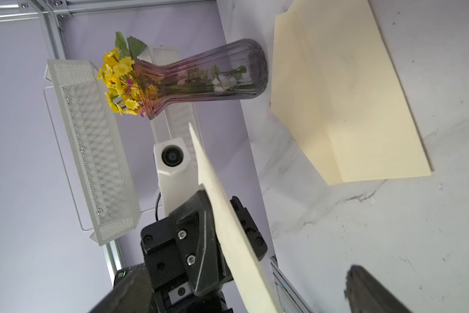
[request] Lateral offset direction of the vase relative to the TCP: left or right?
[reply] Left
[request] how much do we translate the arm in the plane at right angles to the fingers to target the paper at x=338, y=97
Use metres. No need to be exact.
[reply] 0.10 metres right; 0.02 metres up
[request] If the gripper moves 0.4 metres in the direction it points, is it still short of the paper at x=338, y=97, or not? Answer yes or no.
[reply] No
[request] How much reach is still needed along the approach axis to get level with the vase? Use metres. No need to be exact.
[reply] Roughly 0.36 metres
